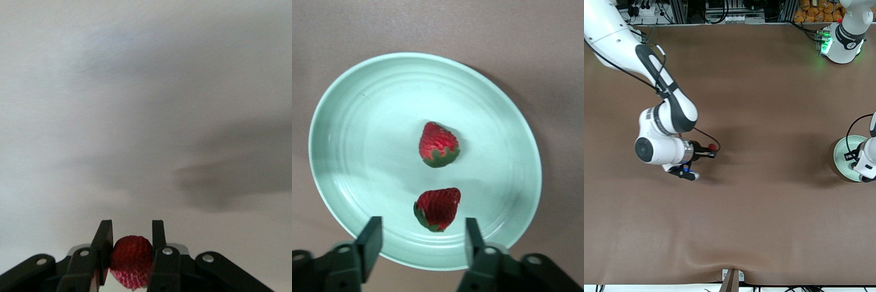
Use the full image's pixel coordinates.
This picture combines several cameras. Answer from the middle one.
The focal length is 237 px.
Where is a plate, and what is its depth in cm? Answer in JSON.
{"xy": [363, 121], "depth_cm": 21.0}
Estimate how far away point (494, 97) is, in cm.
16.4
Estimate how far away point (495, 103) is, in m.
0.169
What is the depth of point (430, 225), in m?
0.188
